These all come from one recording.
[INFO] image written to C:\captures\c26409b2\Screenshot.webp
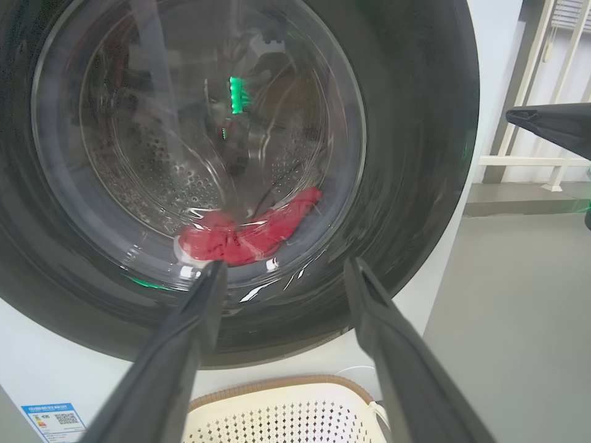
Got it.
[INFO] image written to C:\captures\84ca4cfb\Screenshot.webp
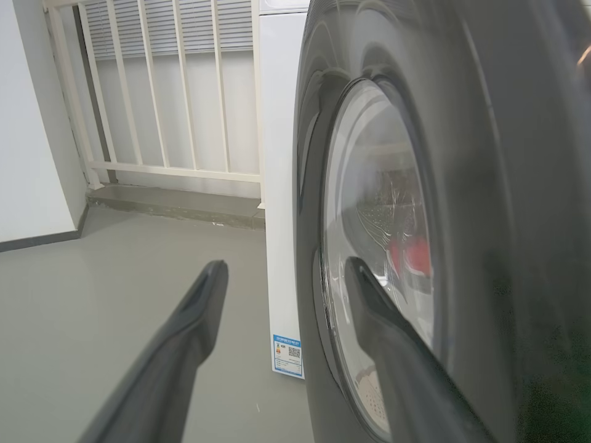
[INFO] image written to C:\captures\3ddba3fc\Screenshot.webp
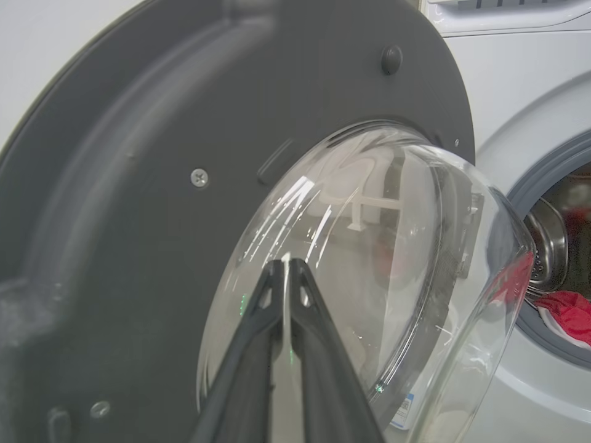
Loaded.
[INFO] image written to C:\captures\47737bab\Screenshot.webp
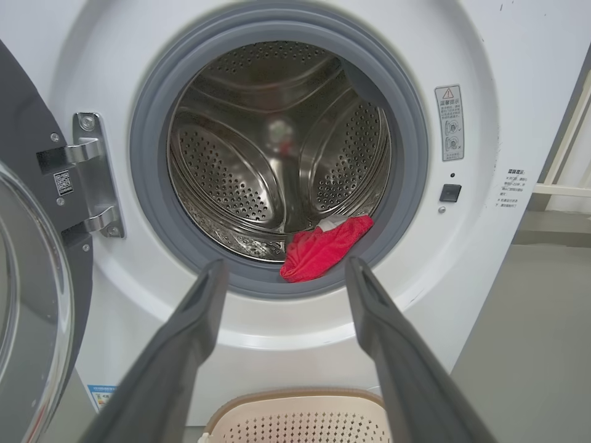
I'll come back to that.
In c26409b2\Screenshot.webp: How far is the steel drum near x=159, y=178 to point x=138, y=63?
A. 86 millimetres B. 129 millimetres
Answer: B.
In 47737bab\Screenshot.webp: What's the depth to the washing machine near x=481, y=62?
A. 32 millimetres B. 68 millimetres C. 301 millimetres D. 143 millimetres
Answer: C.
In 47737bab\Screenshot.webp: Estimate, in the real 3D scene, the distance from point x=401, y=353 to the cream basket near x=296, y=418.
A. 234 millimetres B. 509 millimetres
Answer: B.
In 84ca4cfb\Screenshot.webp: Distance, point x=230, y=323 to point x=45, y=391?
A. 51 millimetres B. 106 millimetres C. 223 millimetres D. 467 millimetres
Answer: D.
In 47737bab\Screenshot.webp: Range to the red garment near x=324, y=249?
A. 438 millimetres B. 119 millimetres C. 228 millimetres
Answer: A.
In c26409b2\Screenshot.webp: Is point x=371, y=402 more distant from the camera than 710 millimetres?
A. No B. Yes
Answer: A.
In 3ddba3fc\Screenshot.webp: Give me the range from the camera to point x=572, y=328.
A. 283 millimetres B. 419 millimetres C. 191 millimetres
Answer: B.
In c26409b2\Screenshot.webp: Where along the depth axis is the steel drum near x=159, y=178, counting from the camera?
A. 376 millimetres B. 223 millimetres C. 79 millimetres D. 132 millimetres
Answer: A.
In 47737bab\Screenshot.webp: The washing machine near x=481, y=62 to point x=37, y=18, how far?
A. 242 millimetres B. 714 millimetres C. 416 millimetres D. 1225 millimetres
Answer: C.
